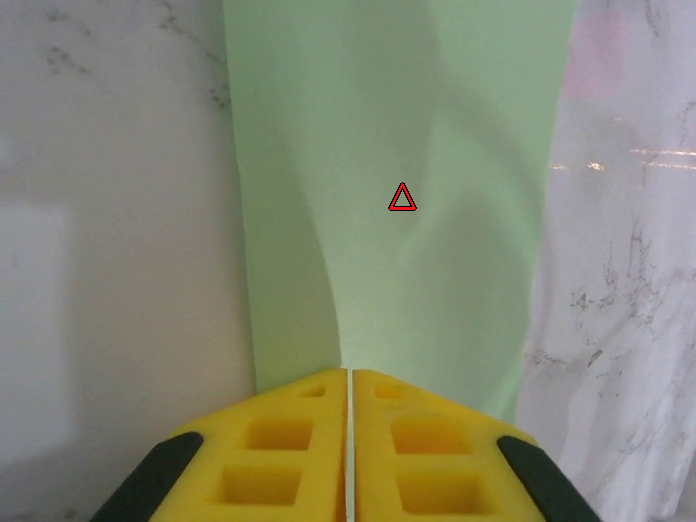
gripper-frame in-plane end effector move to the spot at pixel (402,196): Right by 1.1 centimetres and up by 3.9 centimetres.
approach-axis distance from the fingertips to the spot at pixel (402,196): 2.0 centimetres.
